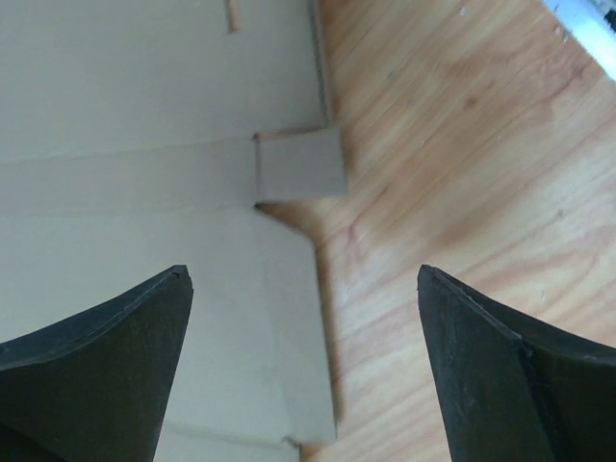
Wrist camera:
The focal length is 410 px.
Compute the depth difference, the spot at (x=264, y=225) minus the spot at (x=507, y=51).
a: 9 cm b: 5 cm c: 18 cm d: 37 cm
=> b
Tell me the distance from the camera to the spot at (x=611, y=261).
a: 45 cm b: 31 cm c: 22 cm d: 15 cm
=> d
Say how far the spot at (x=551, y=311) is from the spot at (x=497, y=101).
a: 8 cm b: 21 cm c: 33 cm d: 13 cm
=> a
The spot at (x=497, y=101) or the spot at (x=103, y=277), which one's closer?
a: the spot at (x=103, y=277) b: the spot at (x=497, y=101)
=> b
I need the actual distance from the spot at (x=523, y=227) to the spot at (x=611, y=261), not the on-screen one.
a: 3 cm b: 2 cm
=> a
